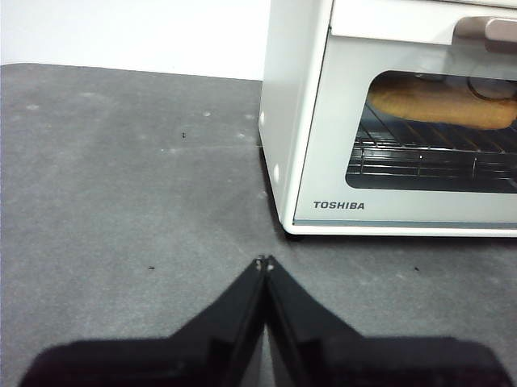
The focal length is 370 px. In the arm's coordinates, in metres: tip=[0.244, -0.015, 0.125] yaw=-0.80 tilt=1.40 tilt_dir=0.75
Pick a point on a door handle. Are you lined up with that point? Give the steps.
Door handle: pixel (494, 32)
Spot straight below the gripper: below the image
Error right in the image ~ 0.114 m
Error up in the image ~ 0.118 m
Image right, in the arm's axes = (cos(yaw), sin(yaw)) = (cos(-0.80), sin(-0.80)) = (0.697, -0.717)
Image up, in the arm's axes = (-sin(yaw), cos(yaw)) = (0.717, 0.697)
Move = error right * image right + error up * image up = 0.114 * (0.697, -0.717) + 0.118 * (0.717, 0.697) = (0.164, 0.001) m
Goal = tip + move = (0.244, -0.015) + (0.164, 0.001) = (0.408, -0.014) m
Distance to move = sqrt(0.164**2 + 0.001**2) = 0.164 m
Lined up (within 0.02 m)? 0.164 >= 0.02, so no
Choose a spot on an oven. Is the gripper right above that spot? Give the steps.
Oven: pixel (345, 164)
Spot straight below the gripper: below the image
Error right in the image ~ 0.059 m
Error up in the image ~ 0.144 m
Image right, in the arm's axes = (cos(yaw), sin(yaw)) = (cos(-0.80), sin(-0.80)) = (0.697, -0.717)
Image up, in the arm's axes = (-sin(yaw), cos(yaw)) = (0.717, 0.697)
Move = error right * image right + error up * image up = 0.059 * (0.697, -0.717) + 0.144 * (0.717, 0.697) = (0.144, 0.058) m
Goal = tip + move = (0.244, -0.015) + (0.144, 0.058) = (0.388, 0.043) m
Distance to move = sqrt(0.144**2 + 0.058**2) = 0.155 m
Lined up (within 0.02 m)? 0.155 >= 0.02, so no
